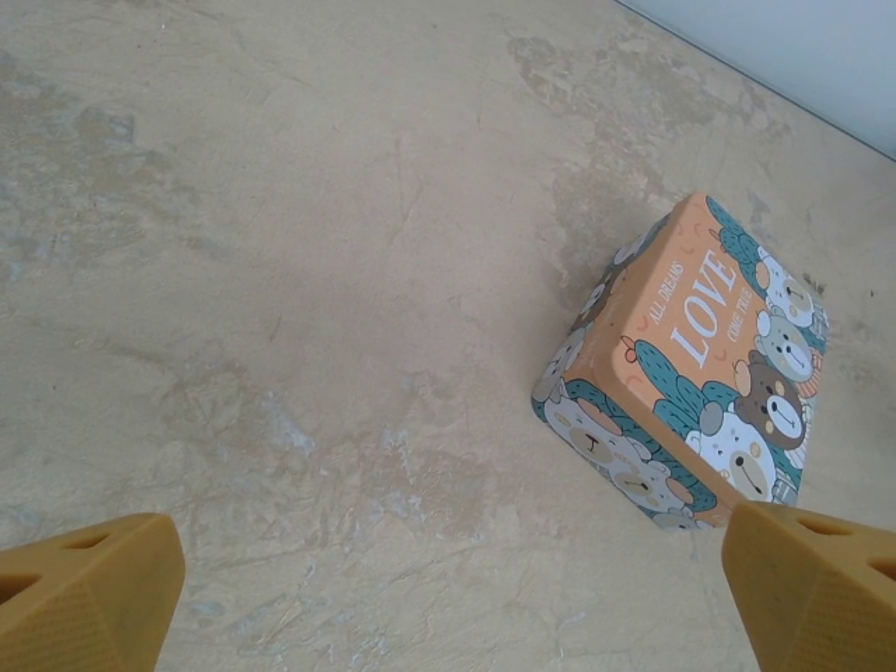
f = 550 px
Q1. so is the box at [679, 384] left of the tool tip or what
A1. No

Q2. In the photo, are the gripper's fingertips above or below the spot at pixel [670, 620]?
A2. Above.

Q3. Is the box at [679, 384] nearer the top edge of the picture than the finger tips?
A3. Yes.

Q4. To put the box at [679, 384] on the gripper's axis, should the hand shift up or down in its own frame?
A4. Down.

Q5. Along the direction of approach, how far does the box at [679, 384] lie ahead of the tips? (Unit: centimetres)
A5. Approx. 17.0 centimetres.

